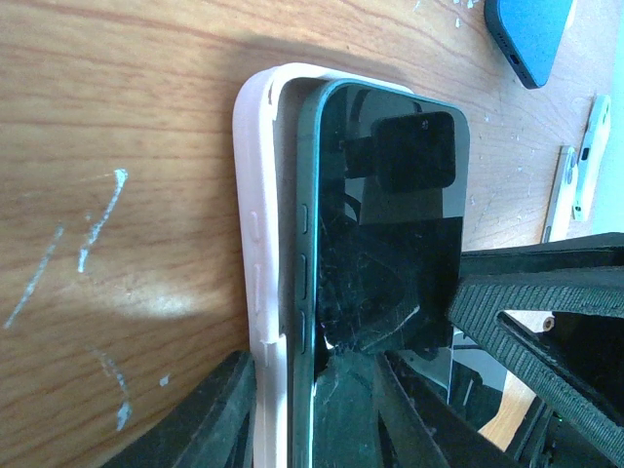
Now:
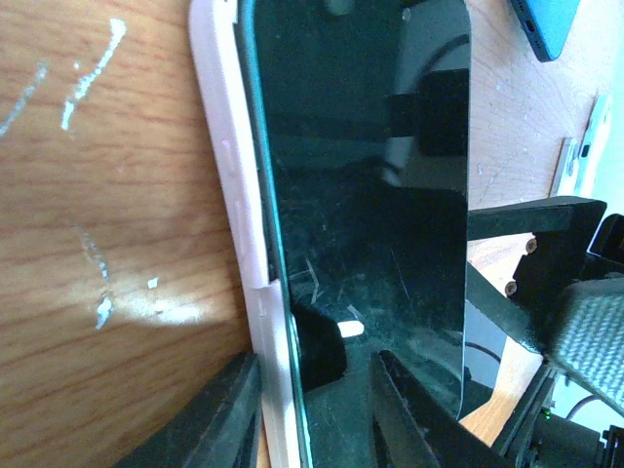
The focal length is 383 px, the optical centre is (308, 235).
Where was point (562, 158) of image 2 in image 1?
[560, 167]
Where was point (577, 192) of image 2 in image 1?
[579, 196]
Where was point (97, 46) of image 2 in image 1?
[104, 196]
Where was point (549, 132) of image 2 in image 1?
[544, 145]
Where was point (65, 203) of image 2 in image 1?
[85, 332]
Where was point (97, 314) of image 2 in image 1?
[118, 417]
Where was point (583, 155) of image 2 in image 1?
[583, 158]
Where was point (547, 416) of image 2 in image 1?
[559, 419]
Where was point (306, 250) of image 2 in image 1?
moved
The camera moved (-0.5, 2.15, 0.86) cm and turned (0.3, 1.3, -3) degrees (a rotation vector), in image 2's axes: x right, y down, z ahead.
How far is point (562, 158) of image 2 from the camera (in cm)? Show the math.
Same point in image 1: (560, 167)
Lens distortion: small
With the camera's turn undone = (560, 167) rotated by (-0.3, -1.3, 3) degrees = (551, 183)
Disparity in y = 183 - 158 = 25 px
Pixels from centre = 183 - 235 = -52 px
Depth = (focal length * move down - pixels from centre * move ahead) / disparity = (383 * 2.15 - (-52) * 0.86) / 25 = (823.45 - (-44.72)) / 25 = 868.17 / 25 = 34.7 cm
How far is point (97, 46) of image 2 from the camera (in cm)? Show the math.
Same point in image 1: (104, 196)
Lens distortion: small
With the camera's turn undone = (104, 196) rotated by (-0.3, -1.3, 3) degrees = (95, 187)
Disparity in y = 187 - 46 = 141 px
Pixels from centre = 187 - 235 = -48 px
Depth = (focal length * move down - pixels from centre * move ahead) / disparity = (383 * 2.15 - (-48) * 0.86) / 141 = (823.45 - (-41.28)) / 141 = 864.73 / 141 = 6.1 cm
